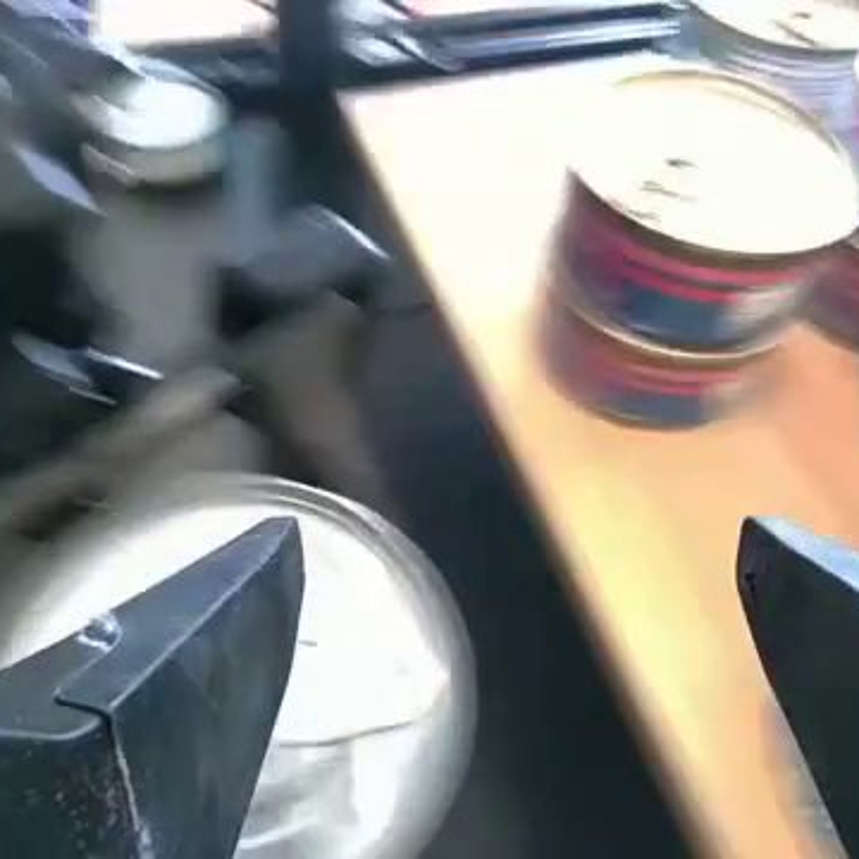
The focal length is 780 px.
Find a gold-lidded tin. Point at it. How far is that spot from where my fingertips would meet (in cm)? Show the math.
Where the fingertips would meet: pixel (541, 561), depth ≈ 10.9 cm
Gold-lidded tin: pixel (657, 385), depth ≈ 24.6 cm
Ahead = object depth - fingertip depth = 24.6 - 10.9 = 13.7 cm
Right of the fingertips ≈ 5.0 cm
Down from the fingertips ≈ -3.2 cm
Distance = √(ahead² + right² + down²) = √(13.7² + 5.0² + (-3.2)²) = 14.9 cm
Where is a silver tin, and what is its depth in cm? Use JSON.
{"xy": [366, 759], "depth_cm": 13.8}
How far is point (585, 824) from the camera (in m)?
0.33
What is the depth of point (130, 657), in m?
0.07
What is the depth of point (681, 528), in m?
0.24
